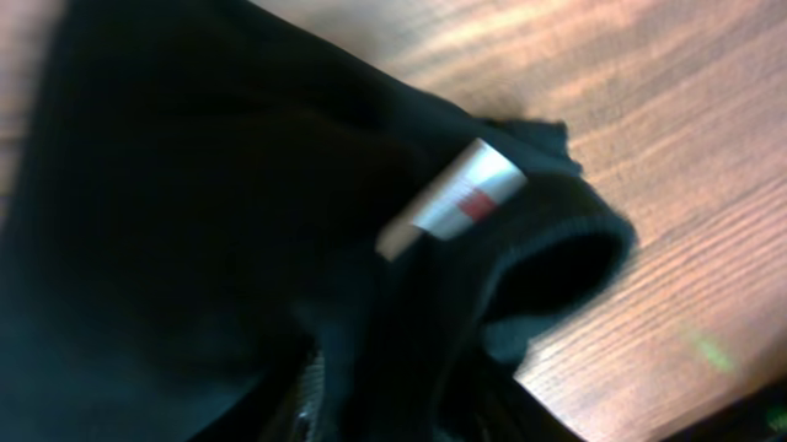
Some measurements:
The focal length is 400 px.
How far is the white neck tag at 454,200 from me, looking through this camera, in cm? Round it. Don't use digits.
Answer: Ten centimetres
Does the extended centerline of the gripper come within 5 centimetres of the white neck tag at 454,200? Write 1 for yes and 0 for no.
Answer: 1
